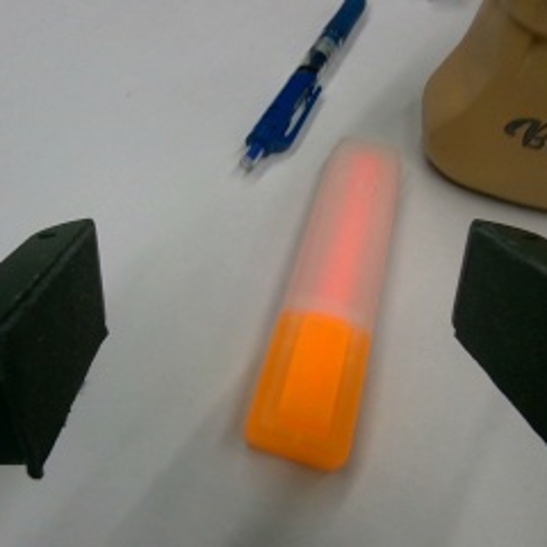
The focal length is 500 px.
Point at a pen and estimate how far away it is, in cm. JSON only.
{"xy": [274, 131], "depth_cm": 19.3}
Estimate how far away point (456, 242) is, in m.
0.170
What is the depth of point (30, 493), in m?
0.119
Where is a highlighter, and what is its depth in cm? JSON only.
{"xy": [301, 415], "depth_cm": 12.1}
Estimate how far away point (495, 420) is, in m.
0.134
